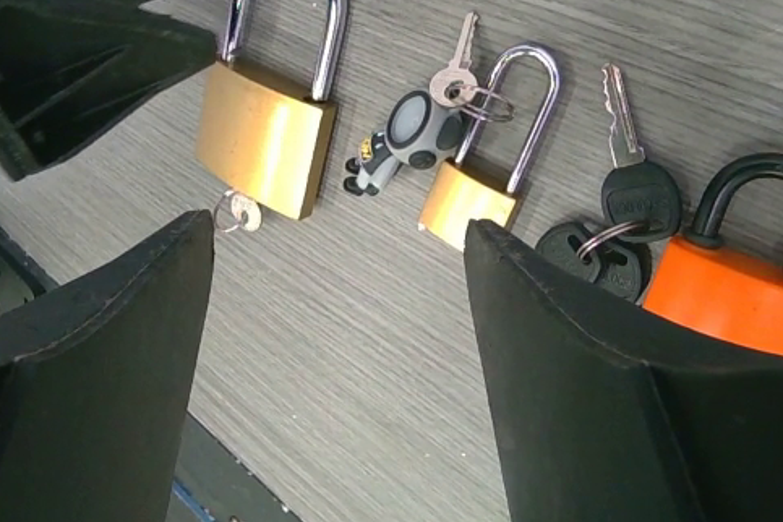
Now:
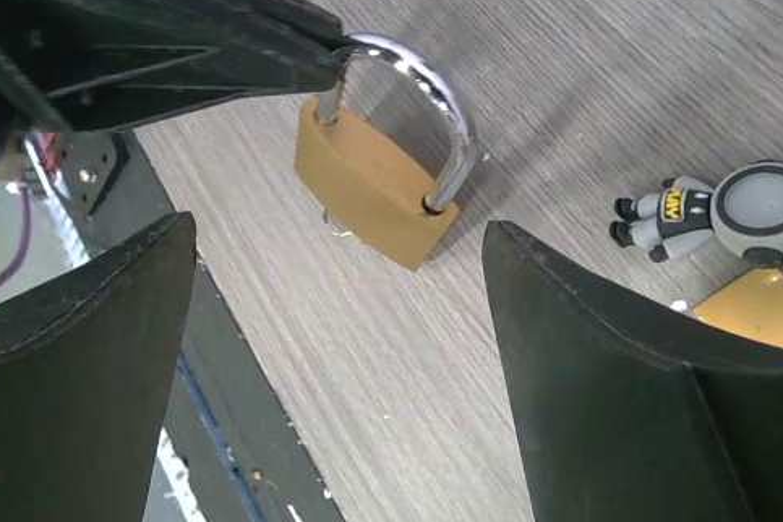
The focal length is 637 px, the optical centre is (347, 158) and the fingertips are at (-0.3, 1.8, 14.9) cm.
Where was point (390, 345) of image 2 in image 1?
[271, 353]
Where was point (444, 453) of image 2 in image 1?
[341, 423]
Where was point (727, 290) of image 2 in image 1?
[433, 192]
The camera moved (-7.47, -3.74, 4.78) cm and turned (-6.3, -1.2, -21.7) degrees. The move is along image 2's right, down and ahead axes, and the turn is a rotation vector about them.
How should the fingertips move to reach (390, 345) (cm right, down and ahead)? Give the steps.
Match in image 1: (271, 353)
Lens distortion: small
With the camera's turn undone = (271, 353) rotated by (6.3, 1.2, 21.7) degrees = (234, 242)
Shift in x = 234 - 390 = -156 px
Pixels from centre = 234 - 347 = -113 px
Depth = (focal length × move right - pixels from centre × move ahead) / shift = (637 × (-7.47) - (-113) × 4.78) / (-156) = (-4758.39 - (-540.14)) / (-156) = -4218.25 / (-156) = 27.0 cm
Right of the camera = (x - centre x) × depth / focal length = (390 - 347) × 27.0 / 637 = 1.8 cm
Down from the camera = (y - centre y) × depth / focal length = (345 - 158) × 27.0 / 637 = 7.9 cm
Offset = (right, down, depth) - fingertips = (1.8, 7.9, 27.0) - (-0.3, 1.8, 14.9) = (2.1, 6.1, 12.1) cm
If I closed now, would that point be between the fingertips? no
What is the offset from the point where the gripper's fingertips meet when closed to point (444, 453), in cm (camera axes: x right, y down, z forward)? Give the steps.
Match in image 1: (341, 423)
Lens distortion: small
With the camera's turn undone = (341, 423) rotated by (6.3, 1.2, 21.7) degrees = (273, 328)
Shift in x = 273 - 444 = -171 px
Pixels from centre = 273 - 347 = -74 px
Depth = (focal length × move right - pixels from centre × move ahead) / shift = (637 × (-7.47) - (-74) × 4.78) / (-171) = (-4758.39 - (-353.72)) / (-171) = -4404.67 / (-171) = 25.8 cm
Right of the camera = (x - centre x) × depth / focal length = (444 - 347) × 25.8 / 637 = 3.9 cm
Down from the camera = (y - centre y) × depth / focal length = (453 - 158) × 25.8 / 637 = 11.9 cm
Offset = (right, down, depth) - fingertips = (3.9, 11.9, 25.8) - (-0.3, 1.8, 14.9) = (4.2, 10.1, 10.9) cm
If I closed now, would that point be between the fingertips? no
